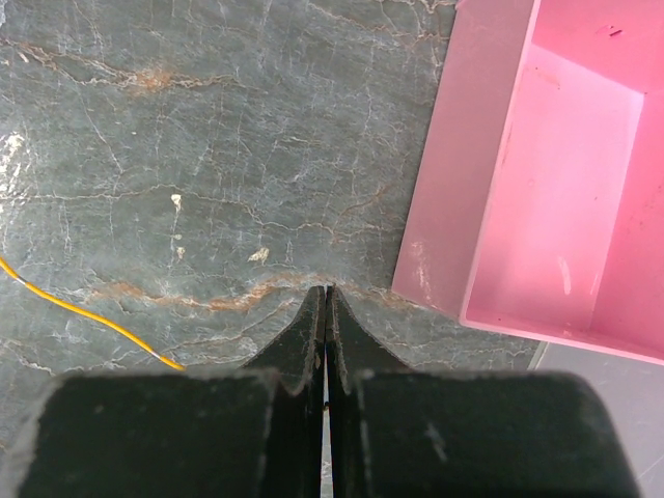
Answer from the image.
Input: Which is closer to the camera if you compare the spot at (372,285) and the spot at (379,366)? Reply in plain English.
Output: That would be the spot at (379,366).
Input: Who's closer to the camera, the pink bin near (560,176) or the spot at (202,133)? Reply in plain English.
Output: The spot at (202,133) is nearer.
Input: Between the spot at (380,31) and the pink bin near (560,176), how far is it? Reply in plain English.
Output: Roughly 141 millimeters in a straight line.
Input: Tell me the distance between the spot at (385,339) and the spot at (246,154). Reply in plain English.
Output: It's about 126 millimeters.
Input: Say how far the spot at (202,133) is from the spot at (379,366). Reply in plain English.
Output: ~157 millimeters
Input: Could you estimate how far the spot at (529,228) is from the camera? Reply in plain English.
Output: 246 millimeters from the camera.
